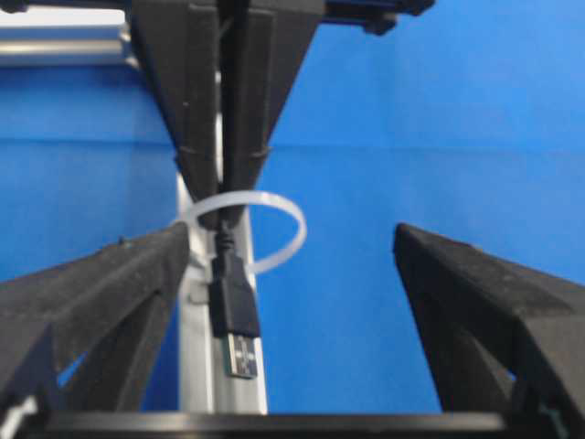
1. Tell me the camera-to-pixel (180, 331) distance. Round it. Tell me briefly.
Its depth is about 21 centimeters.
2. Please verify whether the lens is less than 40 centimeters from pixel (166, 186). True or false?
True
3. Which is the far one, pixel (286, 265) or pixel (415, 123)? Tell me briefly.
Pixel (415, 123) is deeper.
